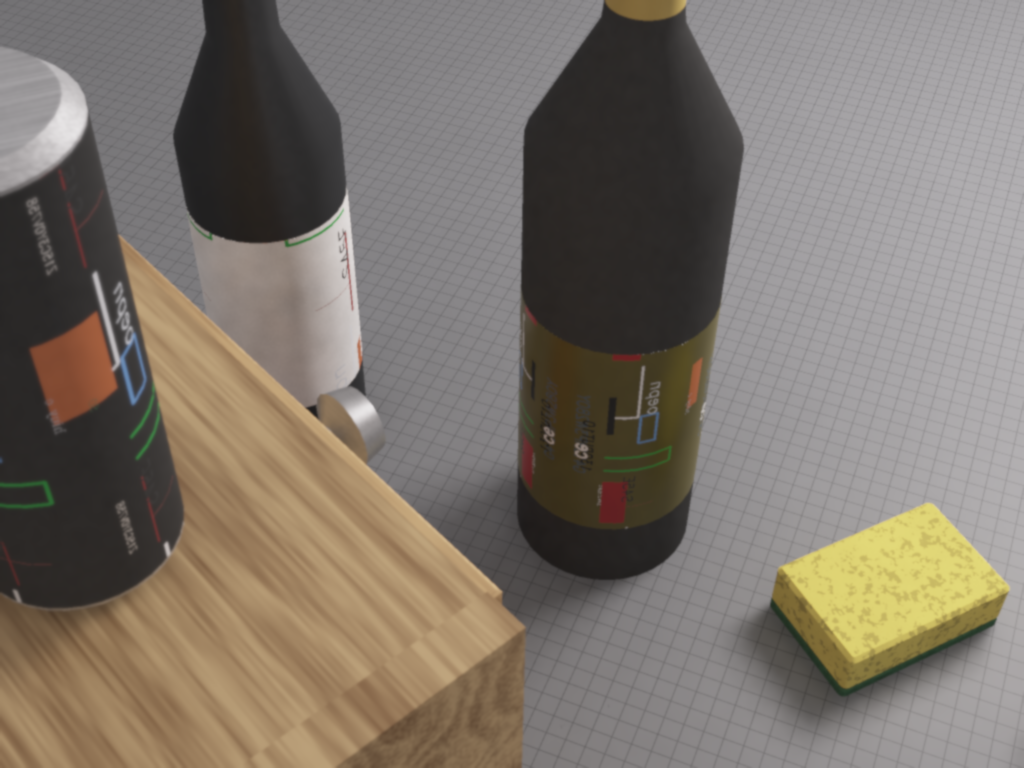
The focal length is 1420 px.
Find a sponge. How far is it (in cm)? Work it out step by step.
Position in the image: (887, 598)
Opposite edges: (795, 639), (977, 552)
Apparent span = √((977 − 795)² + (639 − 552)²) = 202 px
Physical span ≈ 9.7 cm
Depth = focal length × physical span ÷ apparent span = 1420 × 9.7 ÷ 202 = 68.2 cm
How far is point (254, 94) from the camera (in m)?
0.610
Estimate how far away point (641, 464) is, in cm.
64.4
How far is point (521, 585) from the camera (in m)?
0.701
